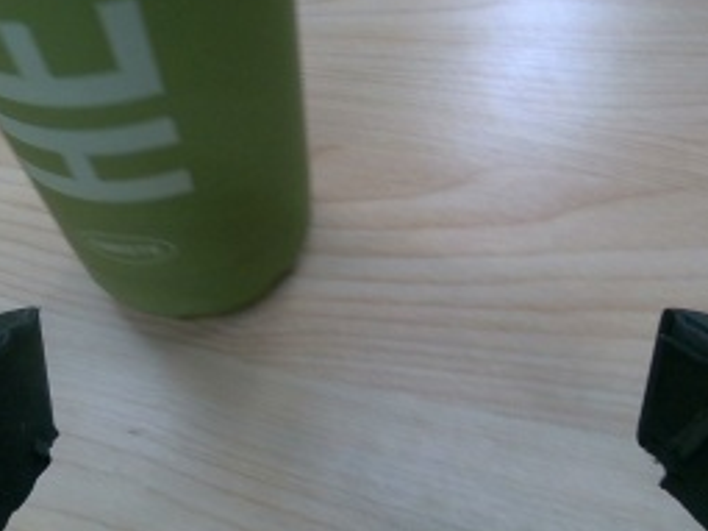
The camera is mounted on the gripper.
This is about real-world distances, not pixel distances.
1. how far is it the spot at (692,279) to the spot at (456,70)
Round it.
Approximately 11 cm.
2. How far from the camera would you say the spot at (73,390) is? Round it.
It's about 16 cm away.
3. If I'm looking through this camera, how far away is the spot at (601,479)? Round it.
Estimated at 14 cm.
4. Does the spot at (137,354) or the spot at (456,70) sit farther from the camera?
The more distant is the spot at (456,70).
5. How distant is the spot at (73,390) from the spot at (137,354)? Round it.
Around 2 cm, point to point.
